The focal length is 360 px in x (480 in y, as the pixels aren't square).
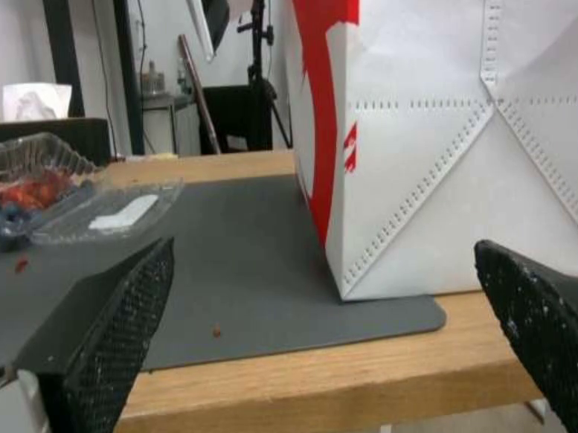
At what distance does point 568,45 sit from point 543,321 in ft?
0.61

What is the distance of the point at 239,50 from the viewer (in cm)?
259.8

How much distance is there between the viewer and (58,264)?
1.082 feet

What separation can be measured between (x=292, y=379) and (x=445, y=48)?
0.16 metres

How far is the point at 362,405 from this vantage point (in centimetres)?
17.2

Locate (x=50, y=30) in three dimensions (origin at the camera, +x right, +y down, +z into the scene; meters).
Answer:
(-0.560, -0.328, 0.851)

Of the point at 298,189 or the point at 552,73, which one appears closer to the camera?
the point at 552,73

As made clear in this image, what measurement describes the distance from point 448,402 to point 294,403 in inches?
3.05

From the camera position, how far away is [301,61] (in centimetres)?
29.2

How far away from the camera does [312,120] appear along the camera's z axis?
278 mm

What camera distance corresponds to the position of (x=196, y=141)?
8.132 ft

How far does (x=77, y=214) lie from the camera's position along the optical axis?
1.409 ft

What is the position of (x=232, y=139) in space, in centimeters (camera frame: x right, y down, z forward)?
(-41.6, -42.2, 265.9)

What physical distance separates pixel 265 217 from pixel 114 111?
1071mm

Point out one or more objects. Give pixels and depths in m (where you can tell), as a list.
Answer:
- clear clamshell (16, 186)
- bag (471, 149): 0.218 m
- mat (233, 260): 0.310 m

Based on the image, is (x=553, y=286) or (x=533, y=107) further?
(x=533, y=107)

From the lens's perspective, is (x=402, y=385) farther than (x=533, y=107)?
No

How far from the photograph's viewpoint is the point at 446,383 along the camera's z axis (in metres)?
0.17
